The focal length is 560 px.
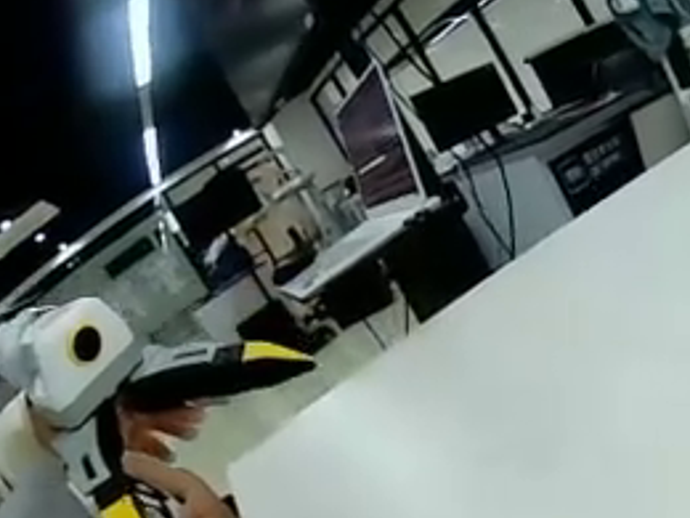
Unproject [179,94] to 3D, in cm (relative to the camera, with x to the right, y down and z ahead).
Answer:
(-143.7, -148.7, 465.0)

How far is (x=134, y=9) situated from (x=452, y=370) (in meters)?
2.845

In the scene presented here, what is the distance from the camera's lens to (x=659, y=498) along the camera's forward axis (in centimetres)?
23.6

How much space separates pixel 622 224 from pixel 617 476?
1.577 feet

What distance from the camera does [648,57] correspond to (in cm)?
217.9

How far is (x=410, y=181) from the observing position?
34.72 inches

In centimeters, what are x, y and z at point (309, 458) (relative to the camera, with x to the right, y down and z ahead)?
(-3.7, 19.4, 52.9)

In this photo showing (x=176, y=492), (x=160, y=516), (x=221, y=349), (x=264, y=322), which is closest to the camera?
(x=221, y=349)

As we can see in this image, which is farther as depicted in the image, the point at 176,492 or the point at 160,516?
the point at 176,492

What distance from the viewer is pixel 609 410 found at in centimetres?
33.3

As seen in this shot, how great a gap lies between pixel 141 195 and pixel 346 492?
5493mm

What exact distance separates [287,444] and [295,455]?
0.046m

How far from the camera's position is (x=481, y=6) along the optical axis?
4.071m

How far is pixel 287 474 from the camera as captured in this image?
0.521 m

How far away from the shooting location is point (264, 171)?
217.60 inches

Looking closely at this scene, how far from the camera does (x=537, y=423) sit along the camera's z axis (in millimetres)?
368

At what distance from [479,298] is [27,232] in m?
5.193

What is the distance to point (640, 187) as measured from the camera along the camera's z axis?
0.787 metres

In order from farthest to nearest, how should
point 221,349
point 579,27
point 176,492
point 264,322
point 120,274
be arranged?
point 120,274
point 264,322
point 579,27
point 176,492
point 221,349

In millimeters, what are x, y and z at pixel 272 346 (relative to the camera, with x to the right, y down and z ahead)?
(-48, 56, 362)

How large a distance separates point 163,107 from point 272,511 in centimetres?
473.9

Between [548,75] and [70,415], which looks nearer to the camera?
[70,415]

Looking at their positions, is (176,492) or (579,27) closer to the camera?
(176,492)
